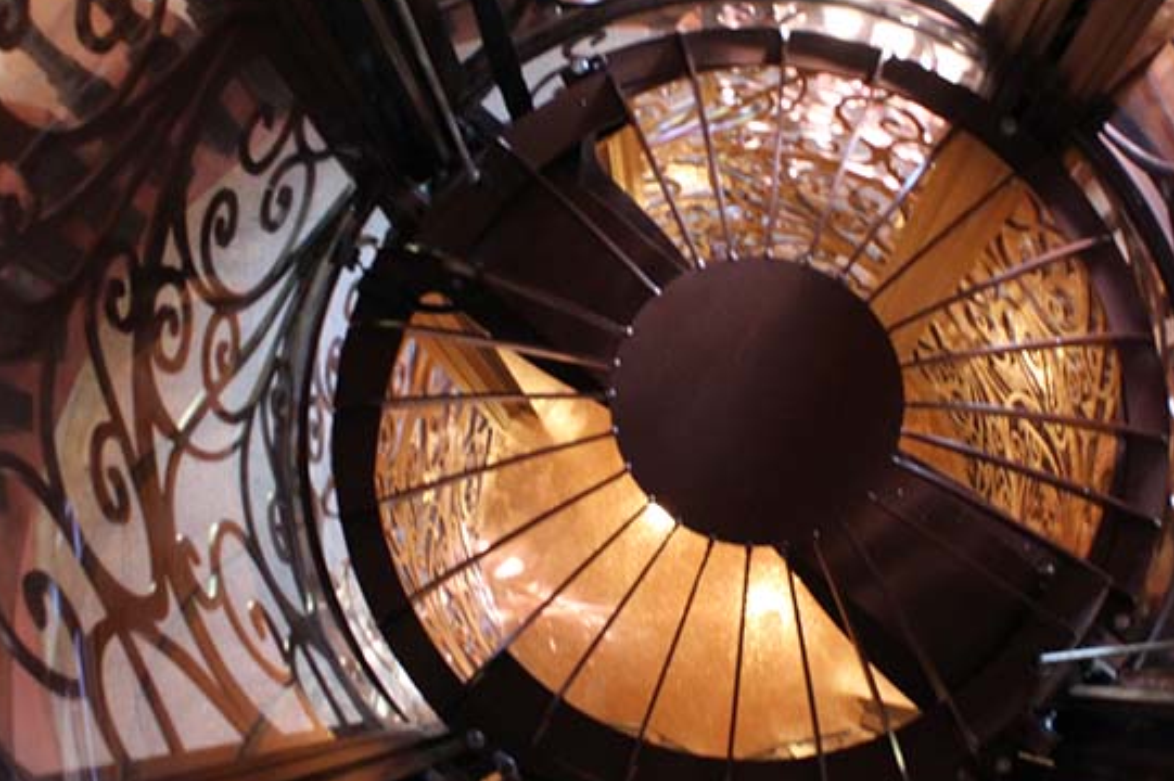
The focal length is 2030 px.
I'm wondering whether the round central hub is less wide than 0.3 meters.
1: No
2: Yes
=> 1
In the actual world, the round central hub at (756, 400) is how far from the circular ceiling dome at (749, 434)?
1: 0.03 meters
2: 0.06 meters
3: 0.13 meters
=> 2
